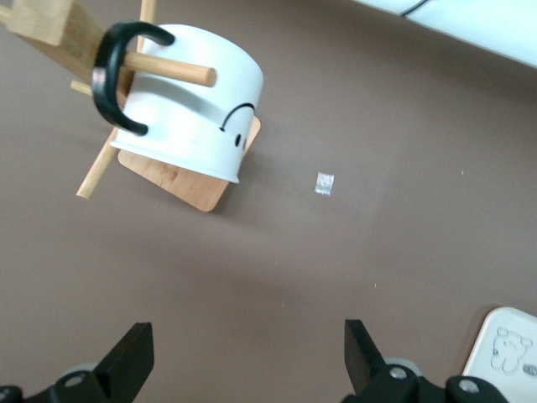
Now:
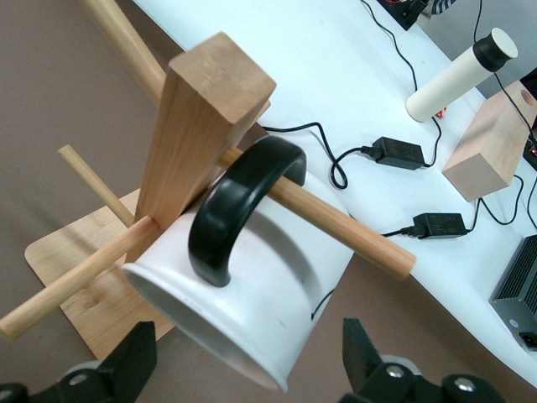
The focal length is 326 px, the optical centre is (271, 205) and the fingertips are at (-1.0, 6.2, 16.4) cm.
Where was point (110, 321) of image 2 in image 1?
[190, 183]
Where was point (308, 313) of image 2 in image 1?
[215, 128]
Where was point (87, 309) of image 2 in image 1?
[173, 180]
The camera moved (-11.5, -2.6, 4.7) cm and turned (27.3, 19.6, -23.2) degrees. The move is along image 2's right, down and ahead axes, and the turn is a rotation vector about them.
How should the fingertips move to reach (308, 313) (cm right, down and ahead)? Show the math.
In image 1: (215, 128)
Lens distortion: small
Corrected for the turn = (215, 128) rotated by (-27.3, -19.6, 23.2) degrees = (98, 241)
Disparity in x = 98 - 308 = -210 px
Pixels from centre = 98 - 271 = -173 px
Depth = (focal length * move right - pixels from centre * move ahead) / disparity = (326 * (-11.5) - (-173) * 4.7) / (-210) = (-3749 - (-813.1)) / (-210) = -2935.9 / (-210) = 14.0 cm
Right of the camera = (x - centre x) * depth / focal length = (308 - 271) * 14.0 / 326 = 1.6 cm
Down from the camera = (y - centre y) * depth / focal length = (313 - 205) * 14.0 / 326 = 4.6 cm
Offset = (right, down, depth) - fingertips = (1.6, 4.6, 14.0) - (-1.0, 6.2, 16.4) = (2.6, -1.6, -2.4) cm
Would closing now pinch that exact spot? maybe
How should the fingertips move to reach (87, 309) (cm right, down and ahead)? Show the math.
In image 1: (173, 180)
Lens distortion: small
Corrected for the turn = (173, 180) rotated by (-27.3, -19.6, 23.2) degrees = (11, 275)
Disparity in x = 11 - 87 = -76 px
Pixels from centre = 11 - 271 = -260 px
Depth = (focal length * move right - pixels from centre * move ahead) / disparity = (326 * (-11.5) - (-260) * 4.7) / (-76) = (-3749 - (-1222)) / (-76) = -2527 / (-76) = 33.2 cm
Right of the camera ~ -18.9 cm
Down from the camera ~ 10.8 cm
Offset = (right, down, depth) - fingertips = (-18.9, 10.8, 33.2) - (-1.0, 6.2, 16.4) = (-17.9, 4.6, 16.8) cm
Would closing now pinch that exact spot? no
